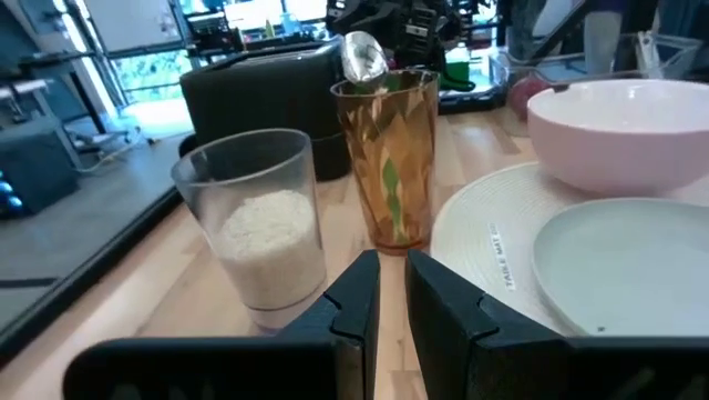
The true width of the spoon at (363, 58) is 1.6 inches.
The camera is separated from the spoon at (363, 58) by 12.8 inches.
